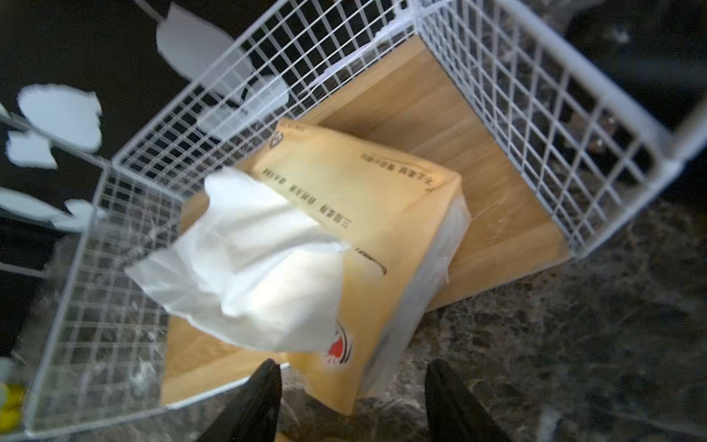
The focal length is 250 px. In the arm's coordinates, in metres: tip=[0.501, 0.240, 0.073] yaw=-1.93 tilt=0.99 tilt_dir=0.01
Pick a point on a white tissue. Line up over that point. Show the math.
White tissue: pixel (249, 275)
Going straight down, the gripper lands at: (351, 368)
Gap right in the image ~ -0.042 m
Gap up in the image ~ 0.035 m
Image right, in the arm's axes = (cos(yaw), sin(yaw)) = (cos(-1.93), sin(-1.93)) = (-0.352, -0.936)
Image up, in the arm's axes = (-sin(yaw), cos(yaw)) = (0.936, -0.352)
Move = gap right * image right + gap up * image up = -0.042 * (-0.352, -0.936) + 0.035 * (0.936, -0.352) = (0.048, 0.027) m
New position = tip + move = (0.501, 0.240) + (0.048, 0.027) = (0.549, 0.267) m
Length of the move = sqrt(0.048**2 + 0.027**2) = 0.055 m
Lined up before the move (within 0.02 m)? 0.055 >= 0.02, so no
